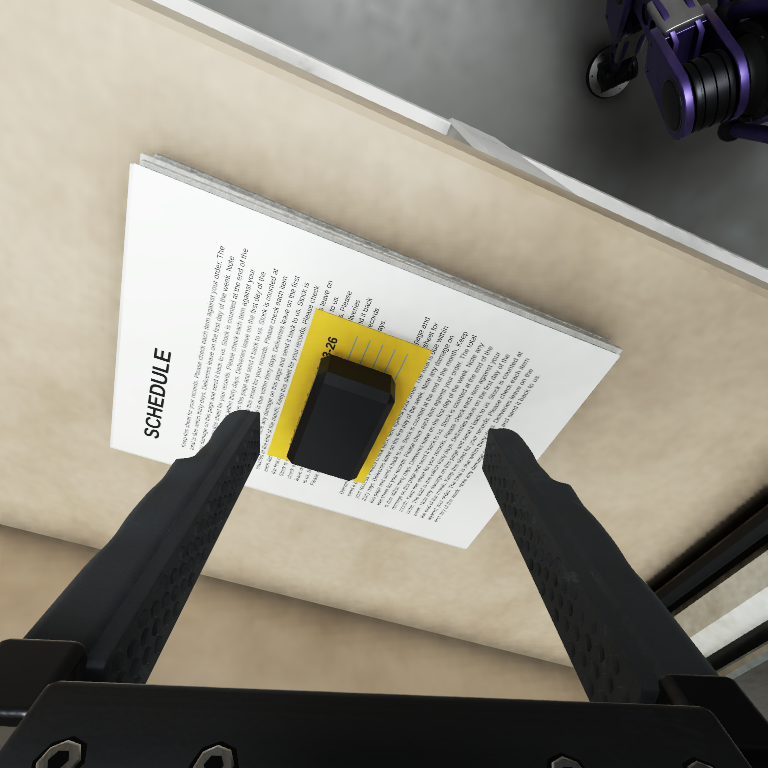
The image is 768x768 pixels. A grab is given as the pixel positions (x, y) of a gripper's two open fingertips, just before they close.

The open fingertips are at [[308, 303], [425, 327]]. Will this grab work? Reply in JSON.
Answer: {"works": false, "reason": "misses"}

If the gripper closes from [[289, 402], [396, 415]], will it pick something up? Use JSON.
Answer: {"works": true}

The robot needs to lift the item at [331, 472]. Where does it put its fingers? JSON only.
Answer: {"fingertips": [[290, 391], [392, 425]]}

